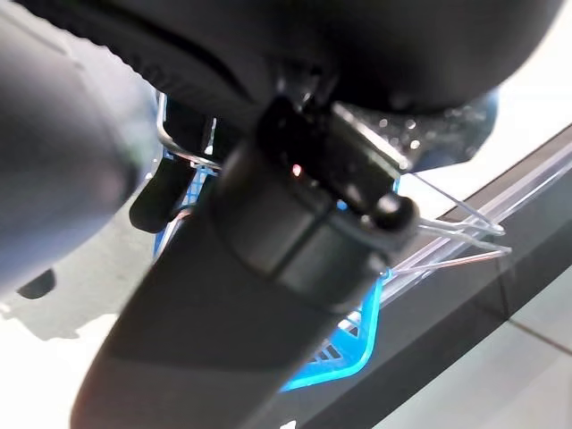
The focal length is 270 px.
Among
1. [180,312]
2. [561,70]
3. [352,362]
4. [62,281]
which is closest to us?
[180,312]

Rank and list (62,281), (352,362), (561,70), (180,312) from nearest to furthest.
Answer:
(180,312) < (352,362) < (62,281) < (561,70)

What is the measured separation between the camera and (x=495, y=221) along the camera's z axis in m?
0.593

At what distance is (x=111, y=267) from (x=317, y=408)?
0.505 metres

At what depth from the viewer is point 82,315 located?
1.714 feet

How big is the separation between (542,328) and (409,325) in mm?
349

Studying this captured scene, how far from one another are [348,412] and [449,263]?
1.288 feet

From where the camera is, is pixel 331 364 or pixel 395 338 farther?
pixel 395 338

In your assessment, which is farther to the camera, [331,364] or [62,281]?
[62,281]

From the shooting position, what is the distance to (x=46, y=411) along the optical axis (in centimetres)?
54.3

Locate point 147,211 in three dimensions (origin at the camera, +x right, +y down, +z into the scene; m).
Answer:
(-0.060, -0.007, 0.117)

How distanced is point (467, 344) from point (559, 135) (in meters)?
0.635

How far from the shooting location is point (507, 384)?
57.7cm

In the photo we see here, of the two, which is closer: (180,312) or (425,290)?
(180,312)

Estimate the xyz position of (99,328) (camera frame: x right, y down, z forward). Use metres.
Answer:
(-0.371, 0.201, 0.536)

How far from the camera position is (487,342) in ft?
2.174

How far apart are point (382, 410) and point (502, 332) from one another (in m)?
0.357

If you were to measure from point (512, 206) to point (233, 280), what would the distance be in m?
0.764

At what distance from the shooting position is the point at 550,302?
666 mm

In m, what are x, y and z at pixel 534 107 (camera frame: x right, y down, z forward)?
(0.653, -0.315, 0.695)

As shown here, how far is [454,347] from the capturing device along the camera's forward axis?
2.119 feet

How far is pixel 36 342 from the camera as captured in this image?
51.1 centimetres

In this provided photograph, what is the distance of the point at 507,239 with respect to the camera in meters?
0.611
